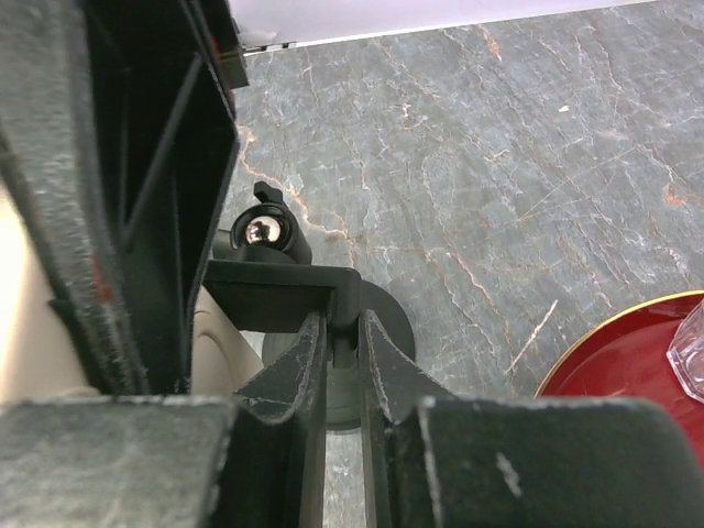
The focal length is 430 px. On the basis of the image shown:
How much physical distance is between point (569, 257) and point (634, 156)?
12.0 cm

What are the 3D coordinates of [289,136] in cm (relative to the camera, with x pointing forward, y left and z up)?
(44.4, 6.2, 13.2)

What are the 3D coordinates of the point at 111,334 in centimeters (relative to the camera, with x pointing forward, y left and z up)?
(6.3, 3.5, -1.0)

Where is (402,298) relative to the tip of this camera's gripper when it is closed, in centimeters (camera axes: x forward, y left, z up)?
(18.6, -4.2, -0.6)

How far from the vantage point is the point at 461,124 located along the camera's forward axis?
413mm

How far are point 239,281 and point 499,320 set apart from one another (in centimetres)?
22.6

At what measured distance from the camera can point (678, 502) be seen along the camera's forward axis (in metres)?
0.030

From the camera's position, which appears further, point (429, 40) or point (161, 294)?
point (429, 40)

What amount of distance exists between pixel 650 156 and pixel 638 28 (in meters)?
0.177

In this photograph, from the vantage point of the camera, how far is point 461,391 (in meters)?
0.294

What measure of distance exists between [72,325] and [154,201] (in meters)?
0.029

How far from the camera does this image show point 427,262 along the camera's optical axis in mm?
346

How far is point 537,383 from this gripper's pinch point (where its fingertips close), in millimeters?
198

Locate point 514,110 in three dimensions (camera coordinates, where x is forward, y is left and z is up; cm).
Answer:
(41.1, -15.8, 14.8)

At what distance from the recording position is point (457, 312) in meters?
0.322

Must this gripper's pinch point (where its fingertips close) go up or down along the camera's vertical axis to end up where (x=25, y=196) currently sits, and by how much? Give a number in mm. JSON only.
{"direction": "up", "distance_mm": 30}

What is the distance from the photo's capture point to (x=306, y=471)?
0.229 feet

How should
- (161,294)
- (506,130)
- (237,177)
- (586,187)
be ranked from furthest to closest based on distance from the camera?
1. (237,177)
2. (506,130)
3. (586,187)
4. (161,294)

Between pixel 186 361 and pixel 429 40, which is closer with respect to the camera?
pixel 186 361

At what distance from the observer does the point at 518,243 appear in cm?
34.1

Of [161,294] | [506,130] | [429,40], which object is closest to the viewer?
[161,294]

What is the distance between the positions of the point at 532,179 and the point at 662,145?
11.4 cm

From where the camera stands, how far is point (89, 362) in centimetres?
6.3

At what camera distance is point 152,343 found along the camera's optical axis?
0.072 m

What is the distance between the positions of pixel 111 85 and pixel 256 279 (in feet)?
0.262

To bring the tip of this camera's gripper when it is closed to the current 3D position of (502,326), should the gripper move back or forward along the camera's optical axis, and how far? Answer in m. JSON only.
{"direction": "forward", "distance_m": 0.162}

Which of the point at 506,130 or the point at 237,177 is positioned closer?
the point at 506,130
